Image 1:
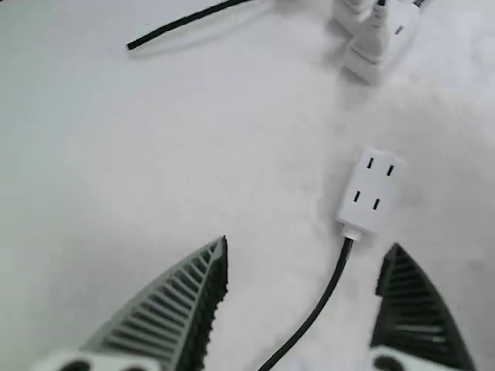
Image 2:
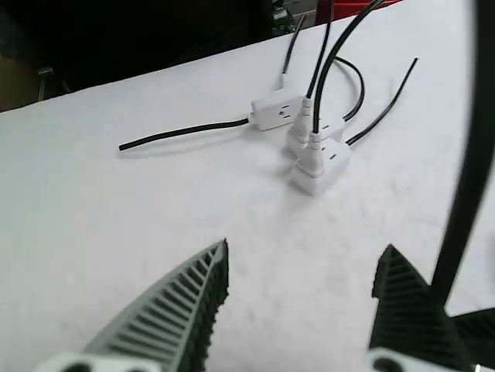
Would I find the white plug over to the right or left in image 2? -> Right
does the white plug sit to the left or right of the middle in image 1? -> Right
